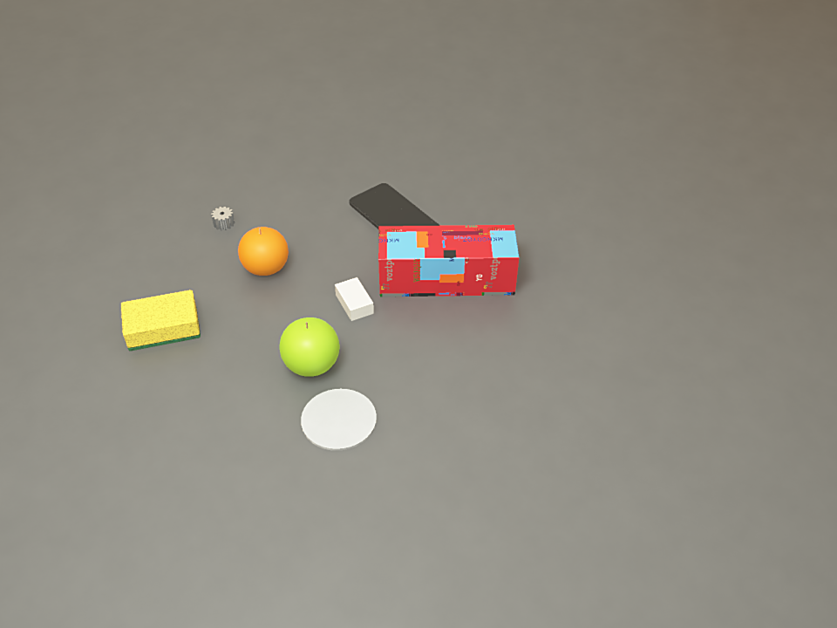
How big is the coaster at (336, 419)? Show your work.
Real size ≈ 9.5 cm
Edge pixels: (301, 419), (376, 419)
Apparent size = 376 - 301 = 75 px
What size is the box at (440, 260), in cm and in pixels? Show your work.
Real size ≈ 19.4 cm
Edge pixels: (378, 261), (518, 259)
Apparent size = √((518 - 378)² + (261 - 259)²) = 140 px
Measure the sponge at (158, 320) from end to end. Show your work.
Real size ≈ 9.9 cm
Edge pixels: (122, 327), (197, 313)
Apparent size = √((197 - 122)² + (327 - 313)²) = 76 px
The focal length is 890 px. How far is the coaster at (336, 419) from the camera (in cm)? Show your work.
Distance from the camera = focal length × real size / apparent size = 890 × 9.5 / 75 = 112.7 cm
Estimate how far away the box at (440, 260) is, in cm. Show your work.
Distance from the camera = focal length × real size / apparent size = 890 × 19.4 / 140 = 123.3 cm
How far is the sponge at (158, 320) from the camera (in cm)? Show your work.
Distance from the camera = focal length × real size / apparent size = 890 × 9.9 / 76 = 115.9 cm
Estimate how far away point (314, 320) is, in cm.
116.3
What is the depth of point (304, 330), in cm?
114.7
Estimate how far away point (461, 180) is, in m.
1.49
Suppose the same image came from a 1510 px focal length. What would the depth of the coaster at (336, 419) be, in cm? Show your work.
Distance from the camera = focal length × real size / apparent size = 1510 × 9.5 / 75 = 191.3 cm
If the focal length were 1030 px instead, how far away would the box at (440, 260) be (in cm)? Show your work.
Distance from the camera = focal length × real size / apparent size = 1030 × 19.4 / 140 = 142.7 cm
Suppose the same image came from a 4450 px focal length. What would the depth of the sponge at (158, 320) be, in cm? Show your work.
Distance from the camera = focal length × real size / apparent size = 4450 × 9.9 / 76 = 579.7 cm
